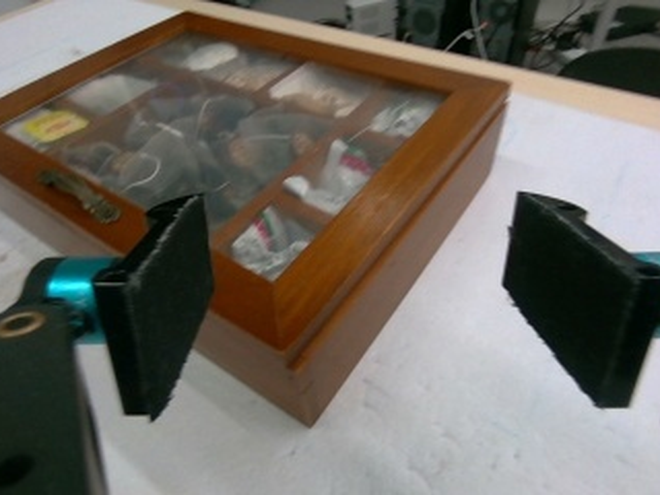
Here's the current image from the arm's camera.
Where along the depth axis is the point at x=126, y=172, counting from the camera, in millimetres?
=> Close to 225 mm.
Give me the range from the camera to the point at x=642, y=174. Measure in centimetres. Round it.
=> About 28 cm.
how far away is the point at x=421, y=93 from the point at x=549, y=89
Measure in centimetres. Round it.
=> Looks like 19 cm.
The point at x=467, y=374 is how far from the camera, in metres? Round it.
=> That's 0.20 m.
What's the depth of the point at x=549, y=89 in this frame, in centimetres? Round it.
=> It's about 37 cm away.
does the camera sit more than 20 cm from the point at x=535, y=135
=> Yes
